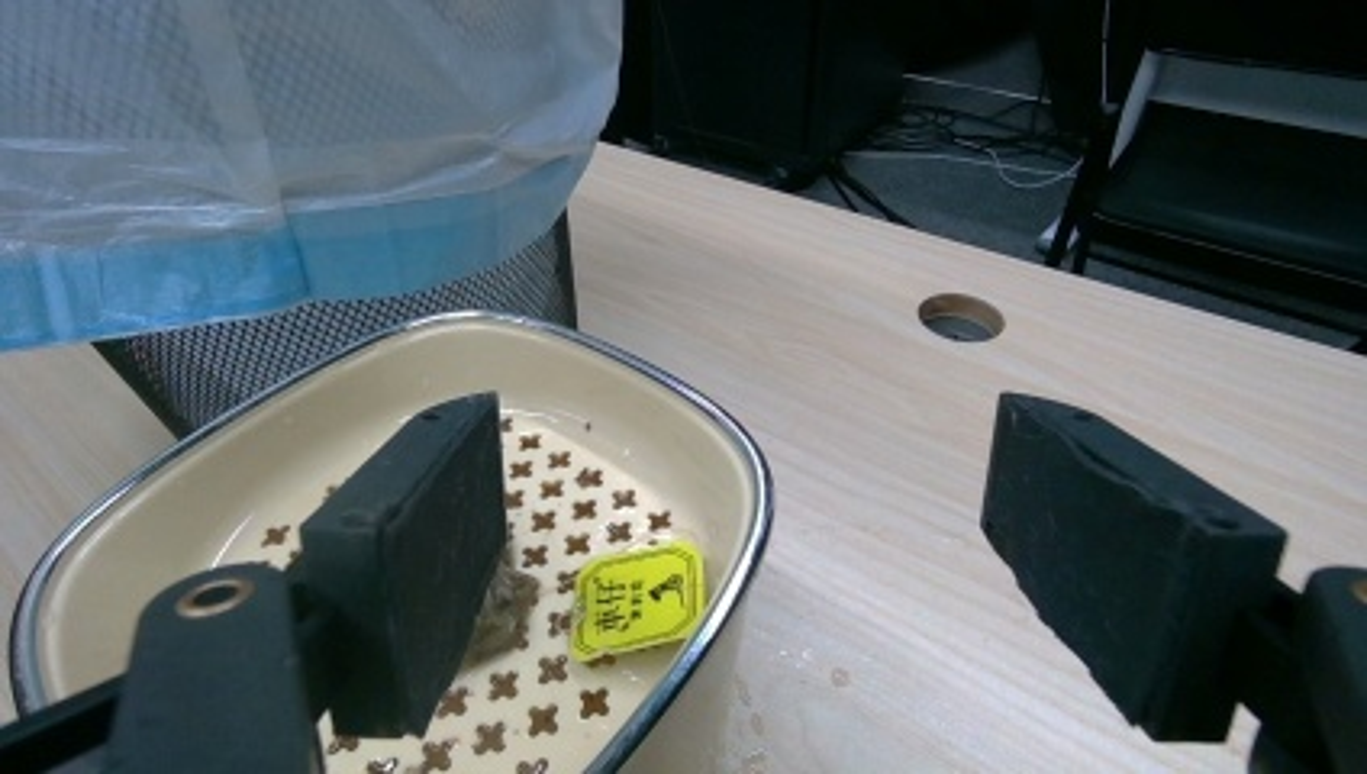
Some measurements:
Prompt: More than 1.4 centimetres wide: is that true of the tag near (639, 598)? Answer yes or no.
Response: yes

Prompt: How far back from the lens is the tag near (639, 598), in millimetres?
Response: 164 millimetres

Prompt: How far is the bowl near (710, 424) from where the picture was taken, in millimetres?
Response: 180 millimetres

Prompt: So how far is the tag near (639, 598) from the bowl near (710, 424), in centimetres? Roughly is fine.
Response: 5 centimetres

